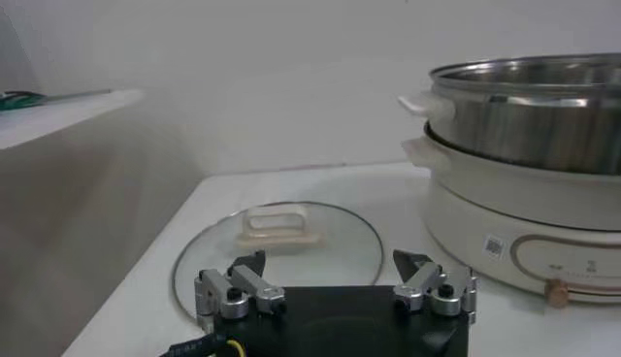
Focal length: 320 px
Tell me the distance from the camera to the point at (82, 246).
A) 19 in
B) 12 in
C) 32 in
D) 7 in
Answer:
C) 32 in
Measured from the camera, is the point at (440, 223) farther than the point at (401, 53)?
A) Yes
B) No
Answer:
B) No
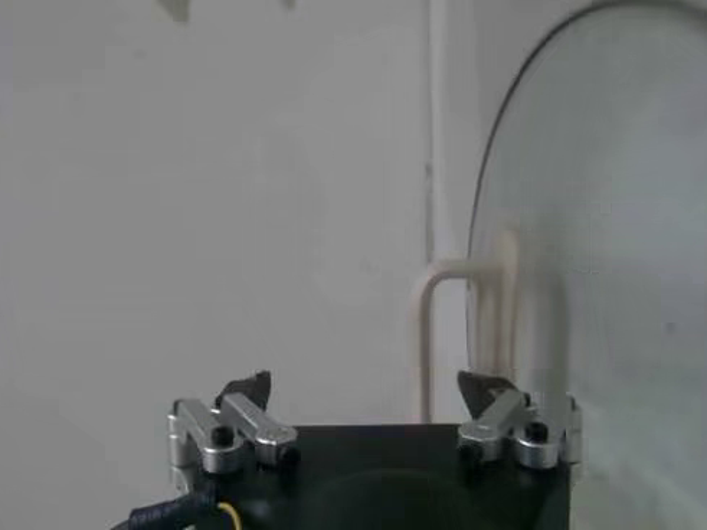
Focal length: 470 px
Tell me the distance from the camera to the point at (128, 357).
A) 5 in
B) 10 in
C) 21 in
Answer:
C) 21 in
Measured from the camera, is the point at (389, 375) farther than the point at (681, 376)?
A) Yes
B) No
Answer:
A) Yes
